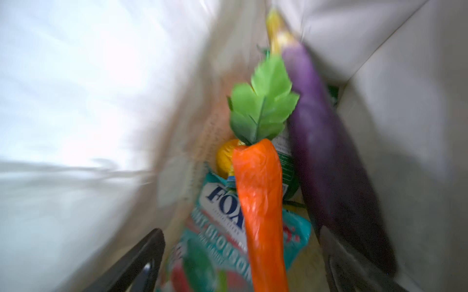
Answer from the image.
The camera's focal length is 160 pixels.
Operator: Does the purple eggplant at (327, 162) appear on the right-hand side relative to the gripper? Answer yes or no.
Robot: yes
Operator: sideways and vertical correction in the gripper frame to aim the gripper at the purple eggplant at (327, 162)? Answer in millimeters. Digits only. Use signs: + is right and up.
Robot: (63, 24)
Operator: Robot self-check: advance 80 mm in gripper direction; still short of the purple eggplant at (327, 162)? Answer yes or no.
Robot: no
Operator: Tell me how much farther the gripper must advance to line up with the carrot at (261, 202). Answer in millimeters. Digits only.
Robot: 26
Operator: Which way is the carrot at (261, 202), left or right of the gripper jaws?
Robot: right
